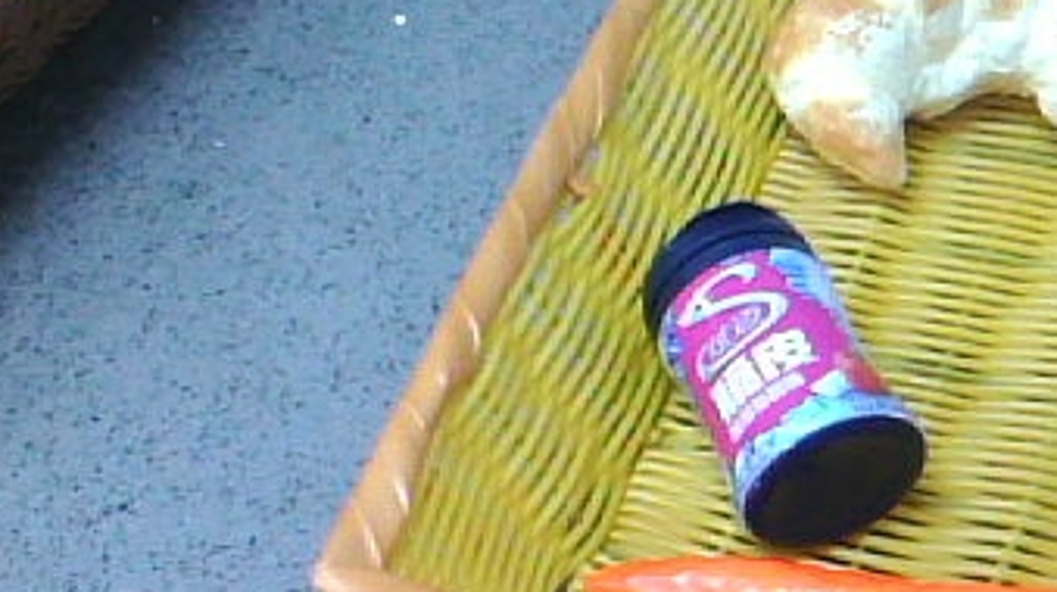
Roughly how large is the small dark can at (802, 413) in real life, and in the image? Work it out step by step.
True size ~ 8.9 cm
Endpoints: (702, 213), (860, 528)
Size in the image = sqrt((860 - 702)**2 + (528 - 213)**2) = 352 px
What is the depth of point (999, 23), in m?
0.45
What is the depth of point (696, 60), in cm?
45.3
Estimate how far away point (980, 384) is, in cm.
41.9
